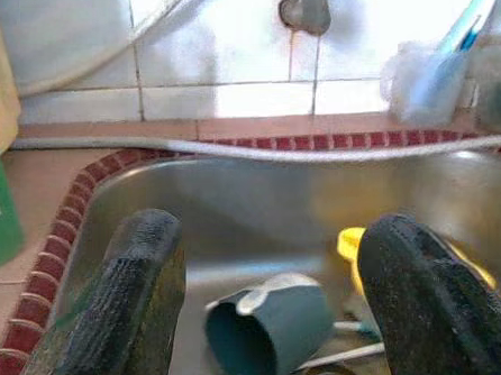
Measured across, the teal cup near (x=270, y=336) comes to 3.0 in.
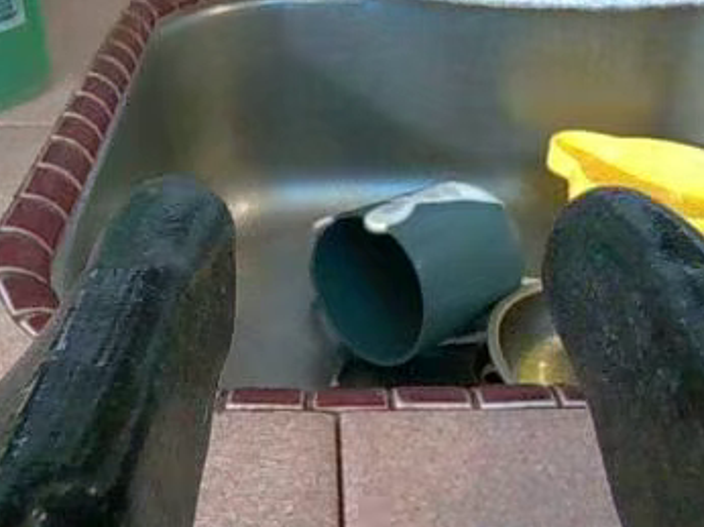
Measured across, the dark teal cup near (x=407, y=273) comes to 3.0 in.
